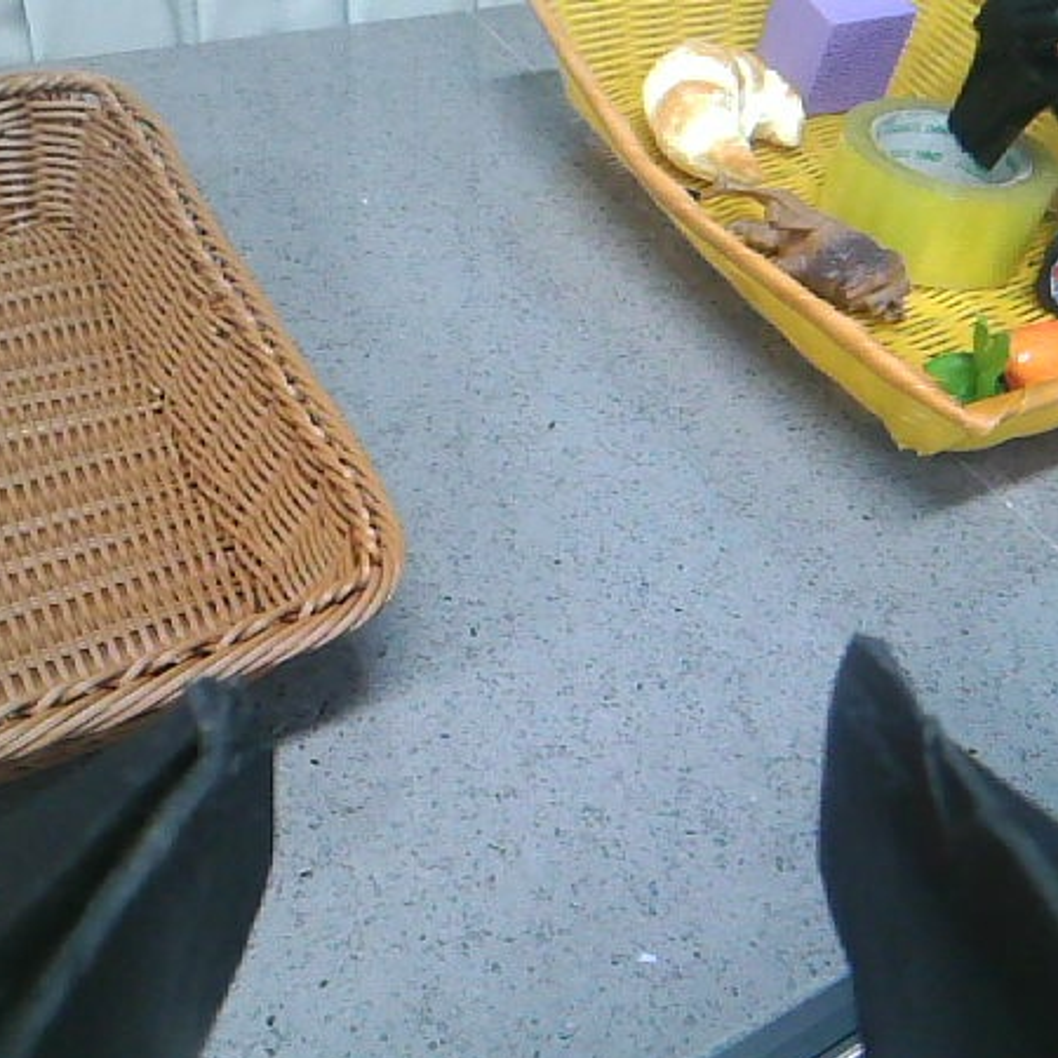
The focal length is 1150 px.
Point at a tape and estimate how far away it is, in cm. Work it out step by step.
Pixel: (958, 217)
Endpoints: (835, 157), (1031, 234)
Span in the image = √((1031 - 835)² + (234 - 157)²) = 211 px
Actual span ≈ 10.3 cm
Distance from the camera = focal length · actual span / span in the image = 1150 · 10.3 / 211 = 56.1 cm
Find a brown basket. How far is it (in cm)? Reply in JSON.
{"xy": [99, 492], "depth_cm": 41.3}
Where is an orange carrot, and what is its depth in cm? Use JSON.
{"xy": [1052, 351], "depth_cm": 48.7}
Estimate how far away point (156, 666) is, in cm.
30.5
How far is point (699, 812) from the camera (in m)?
0.37
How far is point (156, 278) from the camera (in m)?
0.46
